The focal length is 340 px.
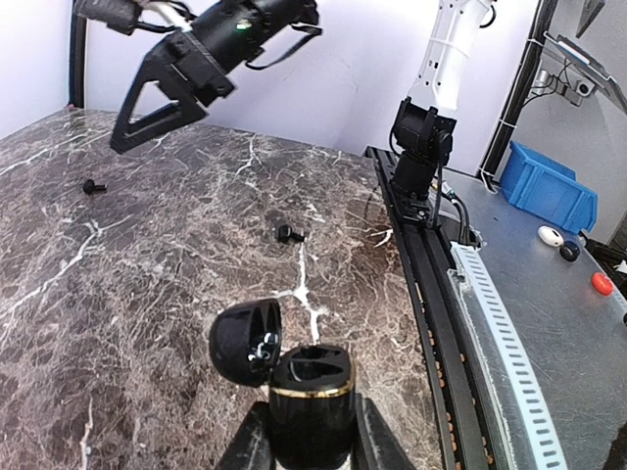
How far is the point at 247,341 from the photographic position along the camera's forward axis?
0.078 metres

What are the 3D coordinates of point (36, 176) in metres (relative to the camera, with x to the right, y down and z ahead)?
(-0.374, -0.083, 0.359)

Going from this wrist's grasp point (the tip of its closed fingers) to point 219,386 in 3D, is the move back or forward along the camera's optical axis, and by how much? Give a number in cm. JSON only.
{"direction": "forward", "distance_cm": 11.7}

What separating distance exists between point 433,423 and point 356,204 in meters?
0.318

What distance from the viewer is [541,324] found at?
0.324 metres

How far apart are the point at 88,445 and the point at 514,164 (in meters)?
0.832

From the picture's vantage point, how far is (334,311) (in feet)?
0.956

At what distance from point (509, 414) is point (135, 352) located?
0.302 metres

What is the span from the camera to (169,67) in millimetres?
203

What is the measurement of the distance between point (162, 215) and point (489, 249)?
0.444 m

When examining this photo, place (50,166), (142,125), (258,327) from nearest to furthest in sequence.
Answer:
(258,327) < (142,125) < (50,166)

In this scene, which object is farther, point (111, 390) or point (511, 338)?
point (511, 338)

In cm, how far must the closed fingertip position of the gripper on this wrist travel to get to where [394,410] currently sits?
15.8

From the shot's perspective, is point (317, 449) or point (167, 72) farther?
point (167, 72)

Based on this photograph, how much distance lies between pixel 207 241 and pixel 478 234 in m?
0.395

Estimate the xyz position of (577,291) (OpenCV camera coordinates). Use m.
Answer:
(0.427, 0.086, 0.403)

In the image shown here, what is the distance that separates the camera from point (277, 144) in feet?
2.000

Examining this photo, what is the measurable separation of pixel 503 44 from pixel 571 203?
0.375m

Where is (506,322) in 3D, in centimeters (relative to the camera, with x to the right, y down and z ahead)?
(22.0, 9.4, 31.6)

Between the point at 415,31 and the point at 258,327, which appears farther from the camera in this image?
the point at 415,31

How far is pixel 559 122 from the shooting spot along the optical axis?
0.787m

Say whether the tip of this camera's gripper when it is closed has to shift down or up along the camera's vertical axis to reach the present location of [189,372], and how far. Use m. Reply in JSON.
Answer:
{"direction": "down", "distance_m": 0.041}

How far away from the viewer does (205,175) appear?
0.450 m

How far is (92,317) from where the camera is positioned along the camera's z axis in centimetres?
22.3

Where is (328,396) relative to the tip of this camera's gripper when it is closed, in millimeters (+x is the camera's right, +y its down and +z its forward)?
(3, -18, -23)

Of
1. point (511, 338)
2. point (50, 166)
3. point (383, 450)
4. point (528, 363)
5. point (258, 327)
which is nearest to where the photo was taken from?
point (383, 450)

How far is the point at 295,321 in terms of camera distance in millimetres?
273
